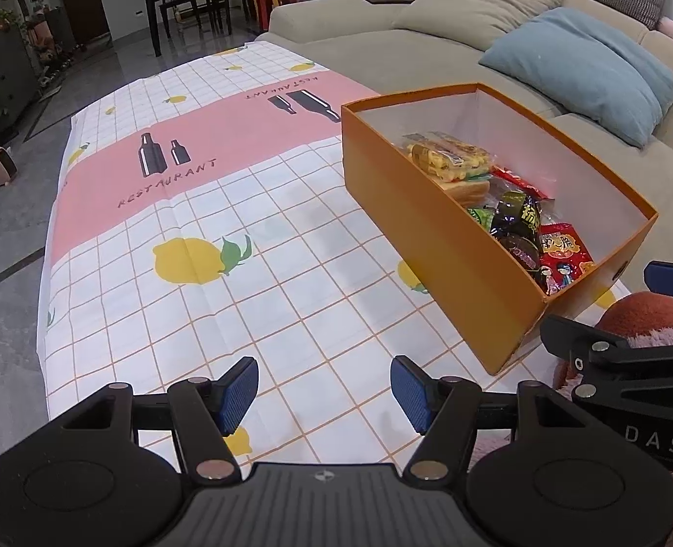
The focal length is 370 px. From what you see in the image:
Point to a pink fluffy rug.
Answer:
[662, 337]

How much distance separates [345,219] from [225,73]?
0.646 meters

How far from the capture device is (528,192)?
37.3 centimetres

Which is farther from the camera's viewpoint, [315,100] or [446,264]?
[315,100]

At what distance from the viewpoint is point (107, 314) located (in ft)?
1.131

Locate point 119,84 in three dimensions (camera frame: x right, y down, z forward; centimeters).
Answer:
(-164.6, -146.2, 214.8)

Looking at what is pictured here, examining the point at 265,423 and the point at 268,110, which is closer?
the point at 265,423

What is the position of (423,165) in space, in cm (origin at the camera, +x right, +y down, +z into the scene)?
(10.0, -12.3, 39.5)

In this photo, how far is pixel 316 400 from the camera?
11.27 inches

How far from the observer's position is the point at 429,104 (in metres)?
0.413

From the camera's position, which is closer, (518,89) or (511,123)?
(511,123)

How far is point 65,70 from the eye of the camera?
10.135 ft

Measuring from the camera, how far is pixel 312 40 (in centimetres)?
97.5

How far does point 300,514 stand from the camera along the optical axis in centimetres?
4.9

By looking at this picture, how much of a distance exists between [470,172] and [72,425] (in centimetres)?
41.5

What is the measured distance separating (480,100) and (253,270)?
373mm

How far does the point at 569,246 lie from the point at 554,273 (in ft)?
0.174

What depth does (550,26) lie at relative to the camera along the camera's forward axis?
637 mm

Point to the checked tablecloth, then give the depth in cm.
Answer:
[203,253], 39.4 cm
